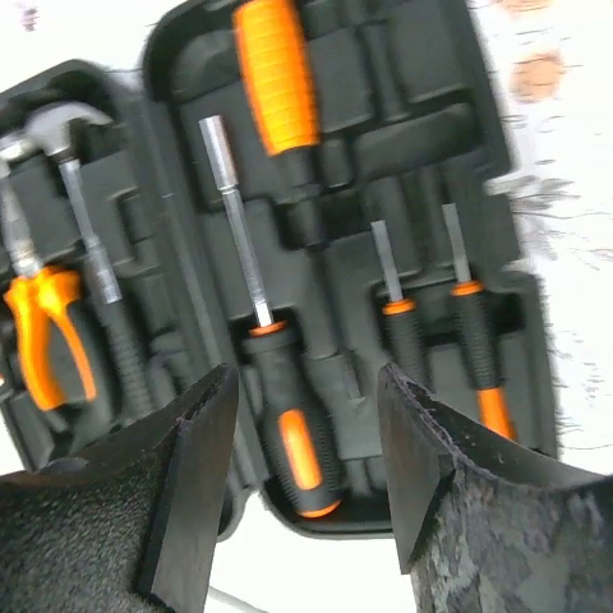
**Question:** Is the screwdriver near (478, 339) less than 20 cm from where the fingers end? Answer yes or no.
**Answer:** yes

**Question:** Could you work out how far sideways the hand has to go to line up with the tool case near (410, 130) (cm)?
**Answer:** The lateral shift required before the jaws line up with the tool case near (410, 130) is 4.4 cm to the right.

**Question:** Along the tool's pointing axis, how far past the tip is the tool case near (410, 130) (cm)?
**Answer:** Ignoring sideways offset, the tool case near (410, 130) is ahead of the fingertips along the gripper's axis by 11.3 cm.

